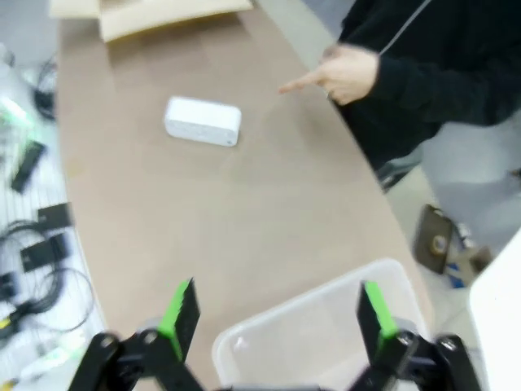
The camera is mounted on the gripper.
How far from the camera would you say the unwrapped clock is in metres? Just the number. 0.500
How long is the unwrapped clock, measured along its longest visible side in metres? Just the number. 0.137
